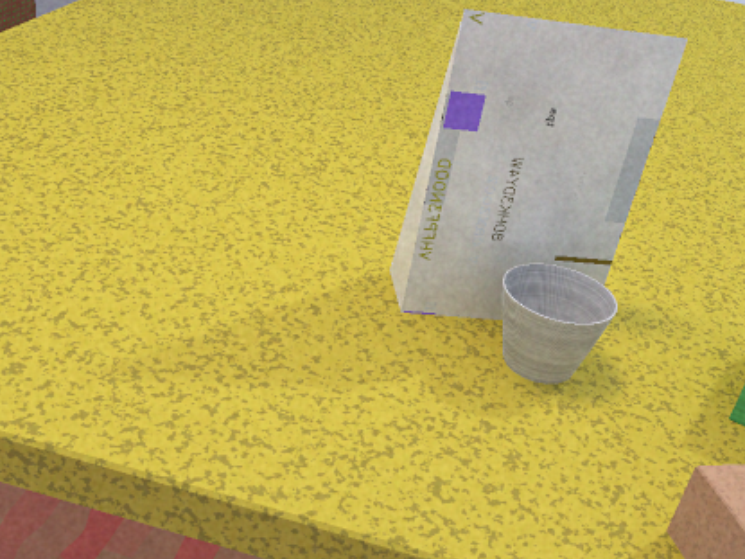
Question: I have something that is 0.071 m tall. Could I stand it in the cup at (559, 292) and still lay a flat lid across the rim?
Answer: No

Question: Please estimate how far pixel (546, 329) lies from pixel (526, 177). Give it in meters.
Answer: Approx. 0.085 m

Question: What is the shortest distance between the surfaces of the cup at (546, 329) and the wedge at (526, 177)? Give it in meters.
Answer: Approx. 0.011 m

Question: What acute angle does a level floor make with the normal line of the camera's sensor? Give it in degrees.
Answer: Approx. 29°

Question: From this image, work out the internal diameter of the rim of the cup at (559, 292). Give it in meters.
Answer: Approx. 0.059 m

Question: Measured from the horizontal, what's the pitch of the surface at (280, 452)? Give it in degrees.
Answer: Approx. 0°

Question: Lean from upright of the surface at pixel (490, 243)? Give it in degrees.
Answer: Approx. 0°

